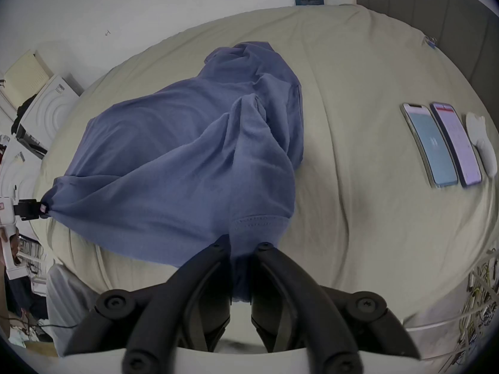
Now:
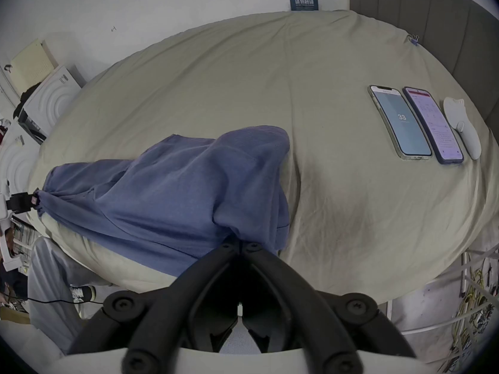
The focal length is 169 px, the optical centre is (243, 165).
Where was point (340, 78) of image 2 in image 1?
[373, 94]
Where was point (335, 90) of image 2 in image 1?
[372, 110]
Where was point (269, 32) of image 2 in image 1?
[284, 33]
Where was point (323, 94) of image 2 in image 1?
[361, 115]
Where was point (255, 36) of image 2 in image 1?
[270, 38]
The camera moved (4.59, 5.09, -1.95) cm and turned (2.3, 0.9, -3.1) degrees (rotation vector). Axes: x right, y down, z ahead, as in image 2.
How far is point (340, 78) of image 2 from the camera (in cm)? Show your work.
In image 1: (373, 94)
Lens distortion: too large to triangulate
Depth ≈ 22.4 cm
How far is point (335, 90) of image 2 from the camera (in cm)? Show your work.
In image 1: (372, 110)
Lens distortion: too large to triangulate
Depth ≈ 21.2 cm
